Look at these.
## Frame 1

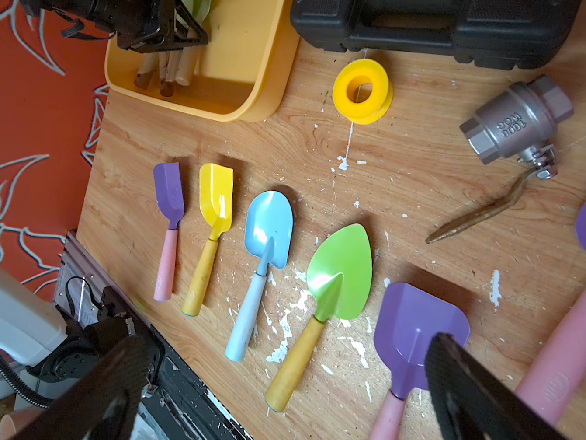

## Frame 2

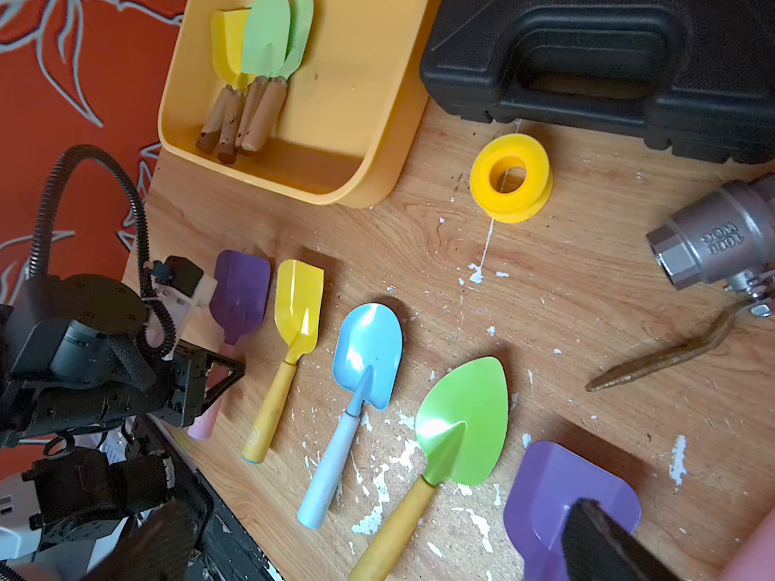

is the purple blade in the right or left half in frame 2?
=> Left
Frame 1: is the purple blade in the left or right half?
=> Left
